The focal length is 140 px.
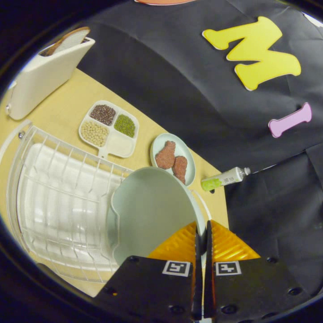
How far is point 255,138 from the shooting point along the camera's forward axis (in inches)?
25.30

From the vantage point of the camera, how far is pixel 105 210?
28.7cm

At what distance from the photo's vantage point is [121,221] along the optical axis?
0.225 meters

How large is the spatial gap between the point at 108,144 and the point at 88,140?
0.061 metres

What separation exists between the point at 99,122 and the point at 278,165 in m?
1.081

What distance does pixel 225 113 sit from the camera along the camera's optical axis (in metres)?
0.550

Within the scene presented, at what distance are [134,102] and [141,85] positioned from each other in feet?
0.304

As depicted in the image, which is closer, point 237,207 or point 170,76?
point 170,76

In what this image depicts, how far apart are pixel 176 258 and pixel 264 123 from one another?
740mm

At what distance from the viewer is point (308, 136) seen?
1.759ft

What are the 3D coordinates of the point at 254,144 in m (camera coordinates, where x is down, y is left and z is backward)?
(-0.117, -0.507, -0.681)

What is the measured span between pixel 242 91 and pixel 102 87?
54.2 centimetres

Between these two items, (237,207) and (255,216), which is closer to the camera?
(255,216)

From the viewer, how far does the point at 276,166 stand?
0.779 metres

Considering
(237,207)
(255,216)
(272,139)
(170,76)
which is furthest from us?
(237,207)

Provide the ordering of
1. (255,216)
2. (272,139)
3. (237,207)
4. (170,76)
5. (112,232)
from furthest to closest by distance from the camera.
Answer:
(237,207)
(255,216)
(272,139)
(170,76)
(112,232)

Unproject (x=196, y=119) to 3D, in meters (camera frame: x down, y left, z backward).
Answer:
(-0.212, -0.143, -0.598)

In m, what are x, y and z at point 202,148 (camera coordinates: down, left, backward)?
(-0.083, -0.218, -0.752)

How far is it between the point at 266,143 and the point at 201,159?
16.03 inches

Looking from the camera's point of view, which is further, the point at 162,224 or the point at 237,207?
the point at 237,207

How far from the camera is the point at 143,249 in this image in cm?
17.2

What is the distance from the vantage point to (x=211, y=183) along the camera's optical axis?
1.752ft

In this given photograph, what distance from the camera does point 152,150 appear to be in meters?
0.445
